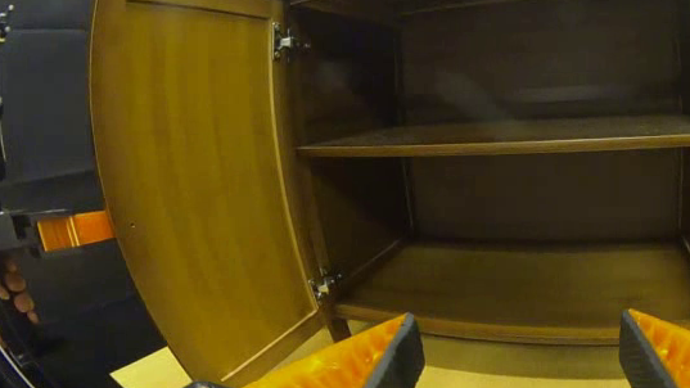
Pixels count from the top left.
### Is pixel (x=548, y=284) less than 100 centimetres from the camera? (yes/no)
Yes.

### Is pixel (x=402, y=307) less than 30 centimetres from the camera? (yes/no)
No.

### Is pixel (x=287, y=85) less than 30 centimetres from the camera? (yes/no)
No.

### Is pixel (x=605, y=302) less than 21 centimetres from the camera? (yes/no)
No.

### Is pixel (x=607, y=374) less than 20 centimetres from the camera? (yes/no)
No.

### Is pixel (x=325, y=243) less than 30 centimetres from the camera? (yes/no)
No.

